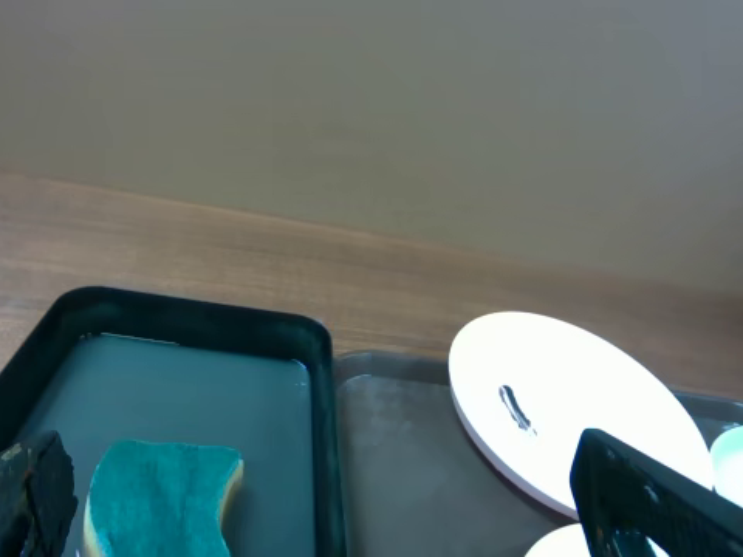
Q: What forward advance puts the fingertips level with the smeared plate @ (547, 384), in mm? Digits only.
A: 249
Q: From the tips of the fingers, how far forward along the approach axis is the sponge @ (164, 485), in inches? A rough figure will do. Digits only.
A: 4
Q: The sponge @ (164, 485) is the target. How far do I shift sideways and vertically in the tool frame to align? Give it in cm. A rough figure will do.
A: 7 left, then 12 down
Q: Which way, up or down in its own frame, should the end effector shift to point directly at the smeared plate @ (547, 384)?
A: down
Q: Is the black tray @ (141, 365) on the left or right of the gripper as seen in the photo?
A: left
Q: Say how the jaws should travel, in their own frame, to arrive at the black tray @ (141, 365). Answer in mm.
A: 125 left, then 134 down, then 214 forward
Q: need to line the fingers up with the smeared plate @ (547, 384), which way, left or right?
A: right
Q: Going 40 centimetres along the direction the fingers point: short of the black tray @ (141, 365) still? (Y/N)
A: N.
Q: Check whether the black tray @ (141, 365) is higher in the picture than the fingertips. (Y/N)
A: Y.
